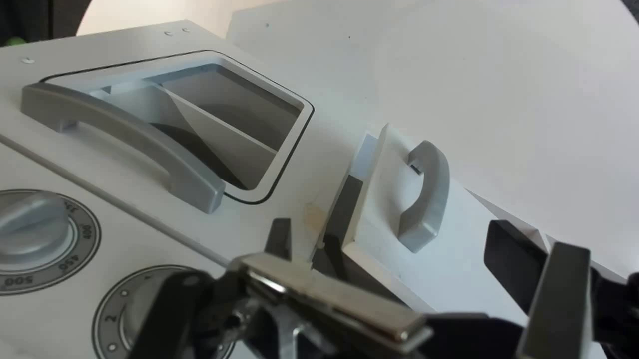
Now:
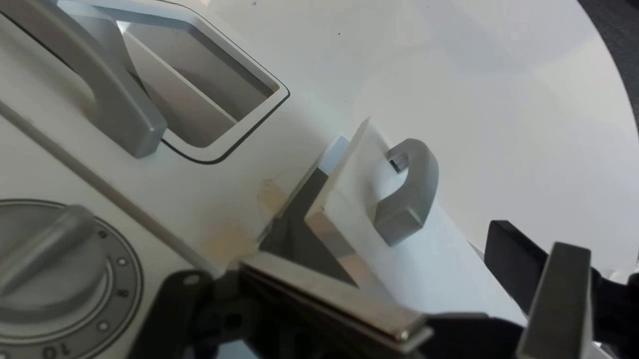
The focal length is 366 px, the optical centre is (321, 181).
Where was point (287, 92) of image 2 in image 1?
[312, 108]
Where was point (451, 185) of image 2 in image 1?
[480, 157]
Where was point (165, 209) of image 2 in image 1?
[238, 251]
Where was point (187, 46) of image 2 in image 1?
[218, 84]
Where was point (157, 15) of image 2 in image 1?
[190, 67]
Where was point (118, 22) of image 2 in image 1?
[162, 85]
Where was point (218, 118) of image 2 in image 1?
[261, 151]
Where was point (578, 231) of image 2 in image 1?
[617, 180]
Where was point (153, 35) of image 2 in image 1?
[189, 84]
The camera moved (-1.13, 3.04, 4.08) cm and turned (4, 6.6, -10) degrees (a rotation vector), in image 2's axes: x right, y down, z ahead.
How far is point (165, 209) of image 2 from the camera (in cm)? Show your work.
Match in image 1: (238, 251)
Lens distortion: small
Without the rotation = (238, 251) rotated by (-4, -6.6, 10) degrees = (177, 261)
Shift in y = 261 − 209 = 52 px
Pixels from centre = 261 − 181 = 80 px
Depth = (focal length × move down − pixels from centre × move ahead) ÷ shift = (366 × 3.04 − 80 × 4.08) ÷ 52 = (1112.64 − 326.4) ÷ 52 = 786.24 ÷ 52 = 15.1 cm
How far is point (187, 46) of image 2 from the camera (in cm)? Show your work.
Match in image 1: (218, 84)
Lens distortion: small
Without the rotation = (218, 84) rotated by (-4, -6.6, 10) degrees = (190, 87)
Shift in y = 87 − 46 = 41 px
Pixels from centre = 87 − 181 = -94 px
Depth = (focal length × move down − pixels from centre × move ahead) ÷ shift = (366 × 3.04 − (-94) × 4.08) ÷ 41 = (1112.64 − (-383.52)) ÷ 41 = 1496.16 ÷ 41 = 36.5 cm
